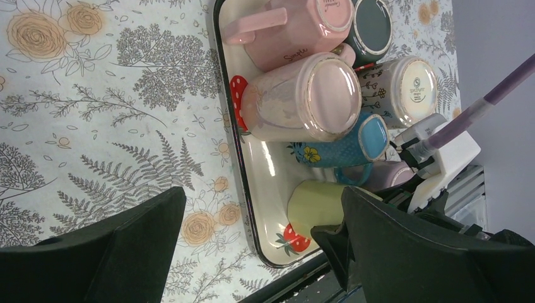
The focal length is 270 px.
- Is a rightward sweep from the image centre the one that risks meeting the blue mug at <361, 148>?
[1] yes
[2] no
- [1] yes
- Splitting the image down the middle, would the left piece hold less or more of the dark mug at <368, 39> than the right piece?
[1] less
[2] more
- [1] less
